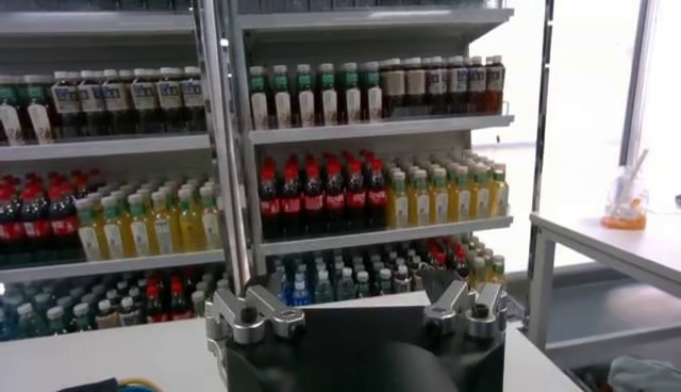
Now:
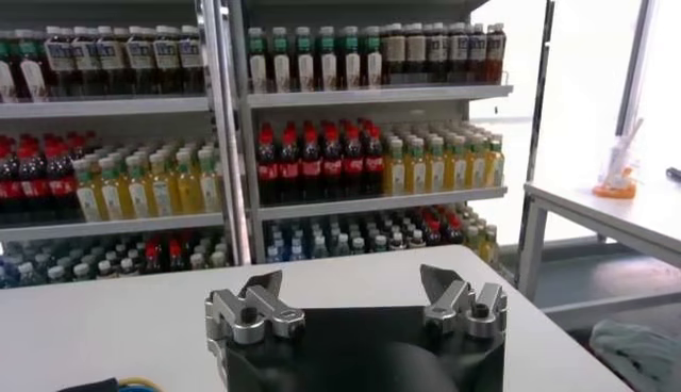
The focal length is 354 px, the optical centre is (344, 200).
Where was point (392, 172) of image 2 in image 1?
[395, 204]
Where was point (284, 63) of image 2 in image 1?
[285, 100]
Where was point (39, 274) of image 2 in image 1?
[39, 315]
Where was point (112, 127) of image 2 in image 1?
[116, 164]
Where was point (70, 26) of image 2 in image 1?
[77, 70]
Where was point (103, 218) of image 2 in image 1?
[104, 257]
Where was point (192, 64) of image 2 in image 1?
[194, 103]
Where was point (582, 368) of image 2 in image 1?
out of view
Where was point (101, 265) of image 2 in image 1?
[101, 305]
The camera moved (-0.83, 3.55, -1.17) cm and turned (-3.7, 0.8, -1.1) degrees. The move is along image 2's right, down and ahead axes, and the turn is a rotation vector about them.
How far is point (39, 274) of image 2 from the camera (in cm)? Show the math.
Match in image 1: (39, 315)
Lens distortion: small
Without the rotation = (39, 315) rotated by (3.7, -0.8, 1.1) degrees = (34, 286)
Parallax in y = 286 - 274 = 12 px
Pixels from centre = 286 - 200 = 86 px
Depth = (focal length * move down - pixels from centre * move ahead) / parallax = (354 * 3.55 - 86 * (-1.17)) / 12 = (1256.7 - (-100.62)) / 12 = 1357.32 / 12 = 113.1 cm
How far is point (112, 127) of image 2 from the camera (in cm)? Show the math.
Match in image 1: (116, 164)
Lens distortion: small
Without the rotation = (116, 164) rotated by (3.7, -0.8, 1.1) degrees = (108, 136)
Parallax in y = 136 - 127 = 9 px, too small to triangulate
Estimated depth ≈ 132.7 cm
